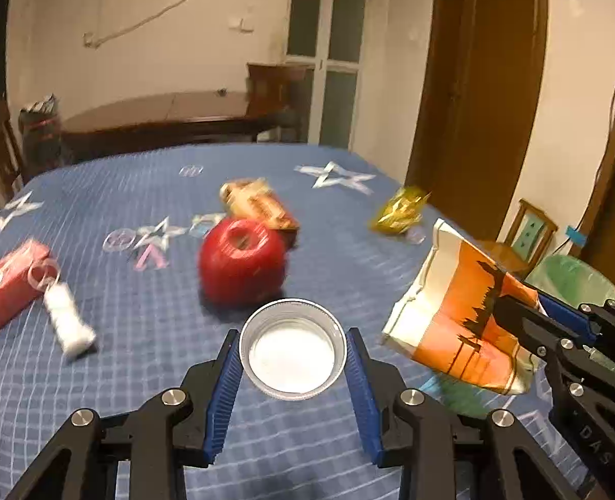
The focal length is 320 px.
**Question:** The spot at pixel (x=402, y=65) — depth? Measure in centimetres. Reply in plain English.
**Answer:** The spot at pixel (x=402, y=65) sits about 195 centimeters away.

**Question:** The spot at pixel (x=545, y=165) — depth? Measure in centimetres. Reply in plain English.
**Answer:** The spot at pixel (x=545, y=165) sits about 113 centimeters away.

**Question:** The spot at pixel (x=371, y=94) — depth? Measure in centimetres. Reply in plain English.
**Answer:** The spot at pixel (x=371, y=94) sits about 229 centimeters away.

**Question:** The spot at pixel (x=357, y=87) — depth? Measure in centimetres. Reply in plain English.
**Answer:** The spot at pixel (x=357, y=87) sits about 227 centimeters away.

**Question:** The spot at pixel (x=340, y=130) — depth? Measure in centimetres. Reply in plain English.
**Answer:** The spot at pixel (x=340, y=130) sits about 246 centimeters away.

**Question:** The spot at pixel (x=256, y=2) — depth? Measure in centimetres. Reply in plain English.
**Answer:** The spot at pixel (x=256, y=2) sits about 162 centimeters away.

